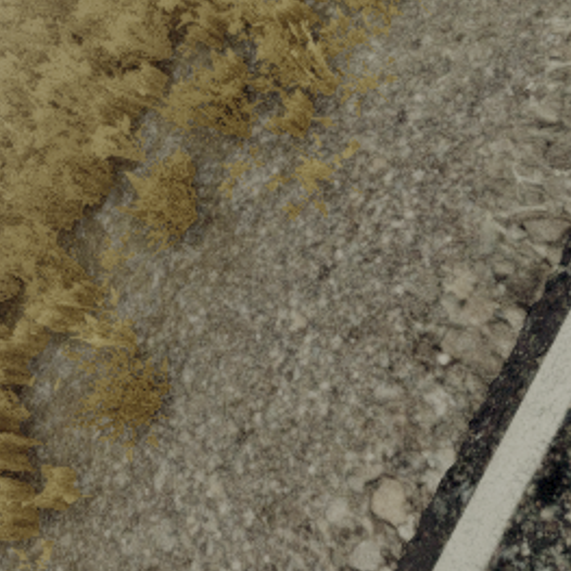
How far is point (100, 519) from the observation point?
169 inches

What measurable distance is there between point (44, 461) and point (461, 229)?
310cm

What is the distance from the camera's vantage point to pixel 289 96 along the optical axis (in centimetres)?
450

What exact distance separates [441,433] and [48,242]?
9.45 feet

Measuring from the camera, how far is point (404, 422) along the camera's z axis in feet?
11.3

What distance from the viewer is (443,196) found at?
370 cm

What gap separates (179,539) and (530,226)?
2455 mm

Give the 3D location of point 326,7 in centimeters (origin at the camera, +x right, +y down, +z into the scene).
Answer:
(27, -190, 457)

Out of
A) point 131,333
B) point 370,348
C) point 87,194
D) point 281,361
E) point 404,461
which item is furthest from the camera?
point 87,194

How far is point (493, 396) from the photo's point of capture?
3.22m

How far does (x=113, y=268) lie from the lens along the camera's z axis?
4931 millimetres

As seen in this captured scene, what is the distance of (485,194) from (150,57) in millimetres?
3207

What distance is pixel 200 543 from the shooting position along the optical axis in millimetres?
3870

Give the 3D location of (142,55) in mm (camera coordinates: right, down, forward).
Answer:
(-1184, -1901, 5421)

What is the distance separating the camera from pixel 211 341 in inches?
167

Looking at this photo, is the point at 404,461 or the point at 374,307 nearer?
the point at 404,461

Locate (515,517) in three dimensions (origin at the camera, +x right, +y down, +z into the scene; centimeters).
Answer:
(87, 87, 296)

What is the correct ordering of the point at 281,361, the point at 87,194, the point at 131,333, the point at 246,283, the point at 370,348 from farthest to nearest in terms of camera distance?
1. the point at 87,194
2. the point at 131,333
3. the point at 246,283
4. the point at 281,361
5. the point at 370,348

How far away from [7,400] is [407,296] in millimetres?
2873

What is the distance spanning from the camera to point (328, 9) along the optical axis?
14.9 ft

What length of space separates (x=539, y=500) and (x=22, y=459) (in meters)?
3.33

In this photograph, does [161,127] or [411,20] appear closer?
[411,20]

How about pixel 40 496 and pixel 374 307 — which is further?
pixel 40 496
